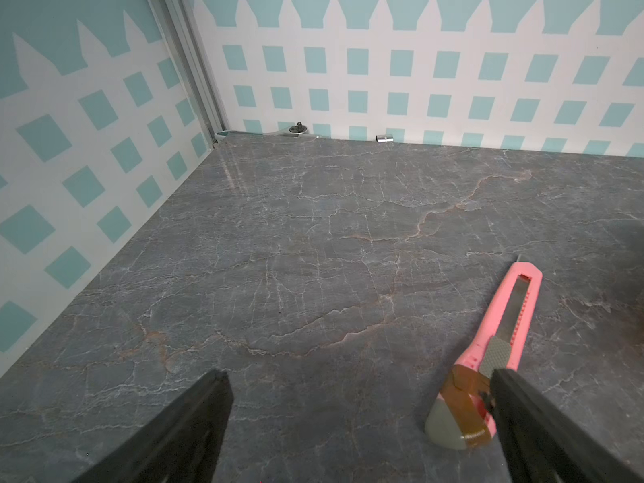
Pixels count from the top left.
(1) to reach the small green square at (71, 265) do the jaws go right?
(A) Yes
(B) No
Solution: (B) No
(2) How far does the TCP still need to travel forward to reach the level of the small green square at (71, 265)?
(A) 29.6 in
(B) 63.1 in
(C) 13.9 in
(D) 6.5 in
Solution: (D) 6.5 in
